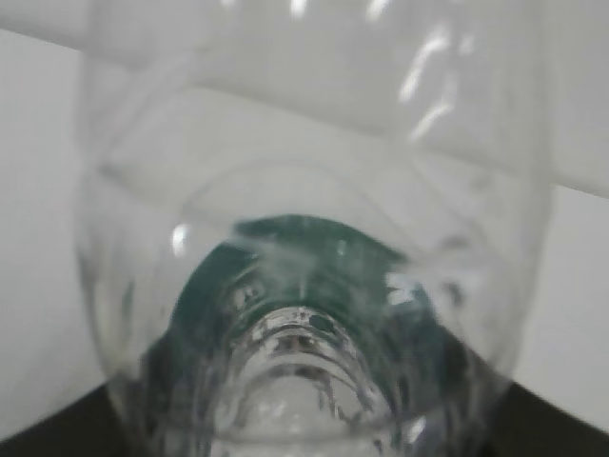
What is the distance between the camera and the spot at pixel column 17, row 360 in centimeters? Number only. 33.6
Is it the spot at pixel column 593, row 378 or the spot at pixel column 560, row 219 that's farther from the camera? spot at pixel column 560, row 219
camera to the spot at pixel column 593, row 145 distance pls
Answer in centimeters. Number only. 47.5
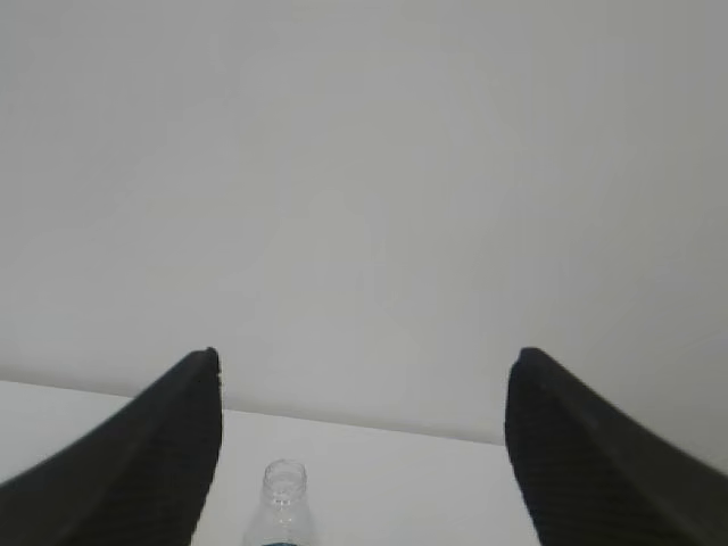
What is the distance between the camera and the spot at pixel column 296, row 249 in centimeters? Number only. 56.6
camera to the spot at pixel column 203, row 172 distance pls
Answer in centimeters. Number only. 54.0
